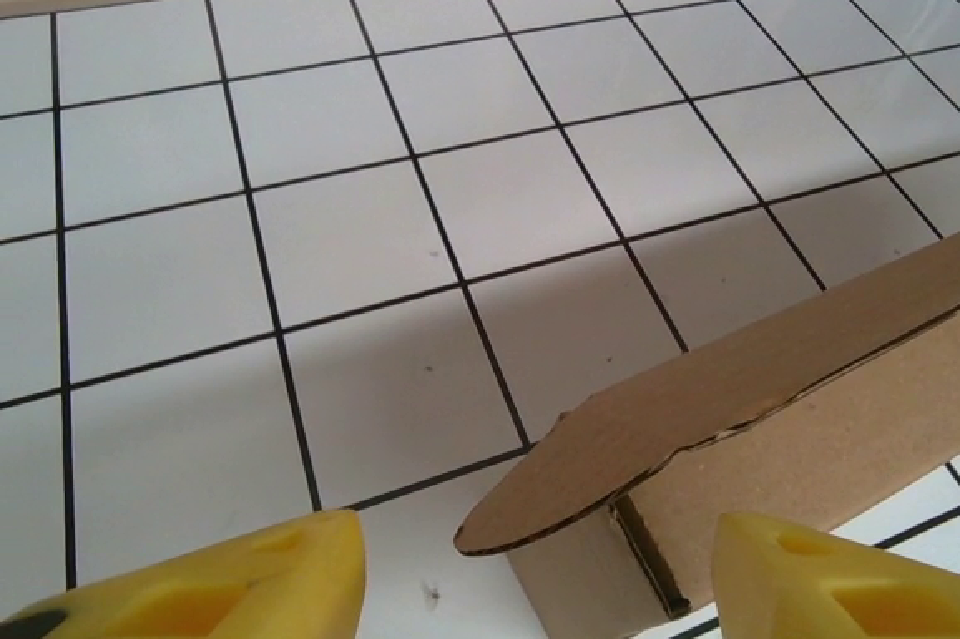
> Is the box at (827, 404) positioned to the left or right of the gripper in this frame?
Right.
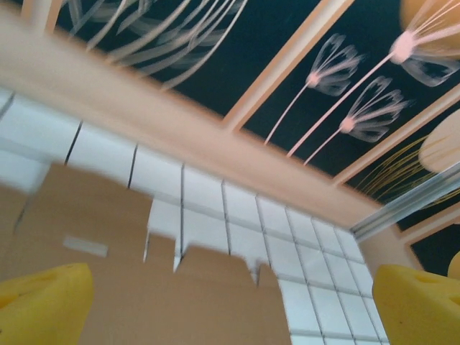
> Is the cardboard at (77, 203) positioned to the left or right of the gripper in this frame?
Left.
